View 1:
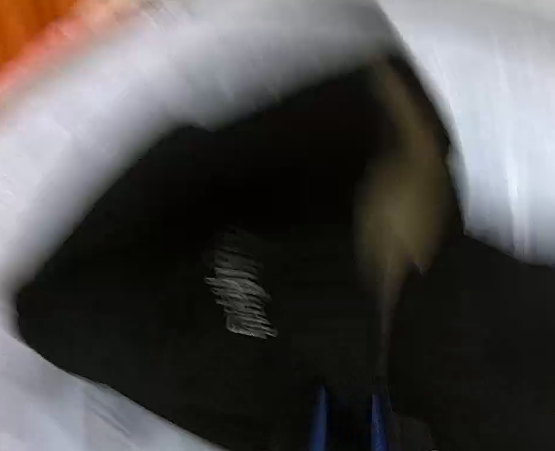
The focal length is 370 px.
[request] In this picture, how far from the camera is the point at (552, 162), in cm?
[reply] 26cm
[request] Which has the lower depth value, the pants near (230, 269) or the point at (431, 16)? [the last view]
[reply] the pants near (230, 269)
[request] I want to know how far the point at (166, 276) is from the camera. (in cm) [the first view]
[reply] 22cm
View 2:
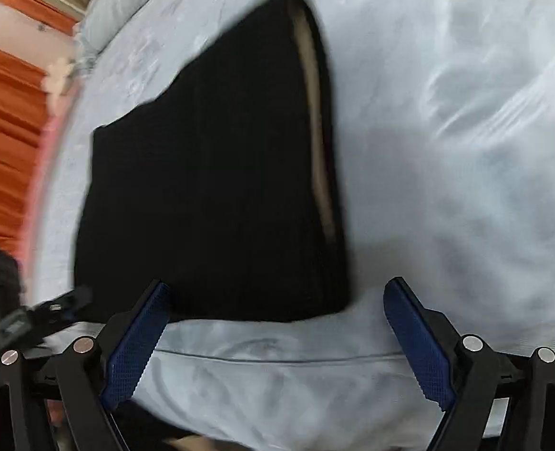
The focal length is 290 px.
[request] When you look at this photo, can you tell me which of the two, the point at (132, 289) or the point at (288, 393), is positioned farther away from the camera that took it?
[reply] the point at (132, 289)
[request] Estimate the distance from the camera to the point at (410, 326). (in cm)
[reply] 9cm
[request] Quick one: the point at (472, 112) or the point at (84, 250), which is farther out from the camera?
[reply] the point at (84, 250)
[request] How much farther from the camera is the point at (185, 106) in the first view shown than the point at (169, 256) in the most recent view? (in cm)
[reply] 22cm
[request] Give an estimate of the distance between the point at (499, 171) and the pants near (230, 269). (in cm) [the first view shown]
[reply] 22cm
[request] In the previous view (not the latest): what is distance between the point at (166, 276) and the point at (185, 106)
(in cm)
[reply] 26cm
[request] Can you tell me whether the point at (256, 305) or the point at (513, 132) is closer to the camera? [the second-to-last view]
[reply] the point at (256, 305)
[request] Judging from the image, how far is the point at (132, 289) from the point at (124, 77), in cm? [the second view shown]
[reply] 50cm
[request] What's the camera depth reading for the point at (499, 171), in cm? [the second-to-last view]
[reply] 25cm
